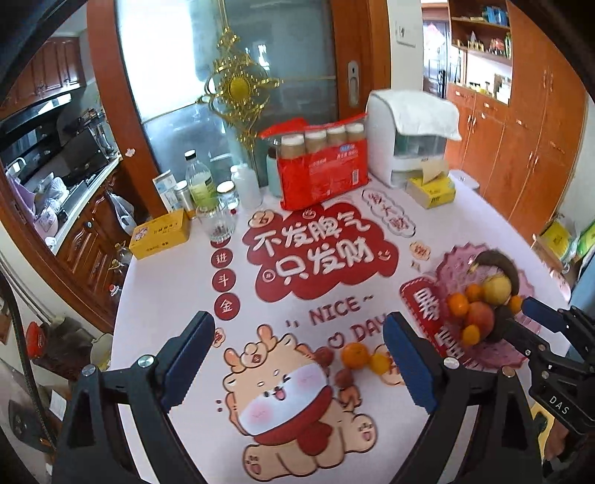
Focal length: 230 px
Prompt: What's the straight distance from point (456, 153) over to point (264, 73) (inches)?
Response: Around 83.8 inches.

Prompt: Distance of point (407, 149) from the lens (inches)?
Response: Around 21.8 inches.

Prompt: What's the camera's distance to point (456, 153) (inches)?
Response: Around 66.9 inches.

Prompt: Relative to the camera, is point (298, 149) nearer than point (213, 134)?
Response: Yes.

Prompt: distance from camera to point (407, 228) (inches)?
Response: Around 20.7 inches.

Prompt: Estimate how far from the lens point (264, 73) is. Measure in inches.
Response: Around 19.6 inches.

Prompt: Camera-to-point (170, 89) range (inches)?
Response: Around 17.5 inches.

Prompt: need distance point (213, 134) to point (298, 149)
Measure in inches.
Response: Around 11.3 inches.

